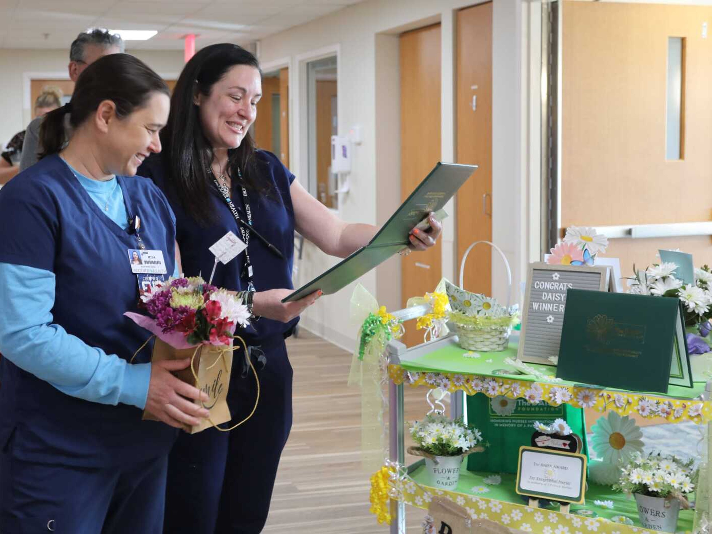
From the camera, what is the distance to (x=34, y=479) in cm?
154

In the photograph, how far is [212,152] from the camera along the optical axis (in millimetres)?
2082

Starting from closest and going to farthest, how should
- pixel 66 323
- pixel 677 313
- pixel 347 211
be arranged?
pixel 66 323, pixel 677 313, pixel 347 211

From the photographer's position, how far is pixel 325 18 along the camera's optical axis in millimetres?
6857

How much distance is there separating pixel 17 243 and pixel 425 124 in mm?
4465

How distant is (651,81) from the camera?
172 inches

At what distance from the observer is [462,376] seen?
7.20 ft

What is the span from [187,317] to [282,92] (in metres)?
6.64

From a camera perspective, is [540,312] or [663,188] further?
[663,188]

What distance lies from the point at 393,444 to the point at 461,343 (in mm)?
343

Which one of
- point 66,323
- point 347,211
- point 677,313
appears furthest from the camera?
point 347,211

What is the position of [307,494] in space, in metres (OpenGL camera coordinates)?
(-0.21, -0.98, -3.71)

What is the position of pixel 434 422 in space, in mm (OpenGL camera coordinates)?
(221, -437, -2409)

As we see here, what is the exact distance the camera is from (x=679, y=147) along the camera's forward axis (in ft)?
14.8

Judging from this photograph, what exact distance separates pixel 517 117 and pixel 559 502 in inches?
99.1

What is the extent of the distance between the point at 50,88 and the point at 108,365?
466cm

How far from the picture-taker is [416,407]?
201 inches

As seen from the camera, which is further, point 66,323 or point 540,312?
point 540,312

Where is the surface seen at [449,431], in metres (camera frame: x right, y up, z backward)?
(0.25, -0.45, -2.34)

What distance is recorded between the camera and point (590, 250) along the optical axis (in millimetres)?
2215

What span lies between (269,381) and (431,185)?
635 millimetres

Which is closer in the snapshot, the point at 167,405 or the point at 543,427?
the point at 167,405

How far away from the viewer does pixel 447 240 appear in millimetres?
5272
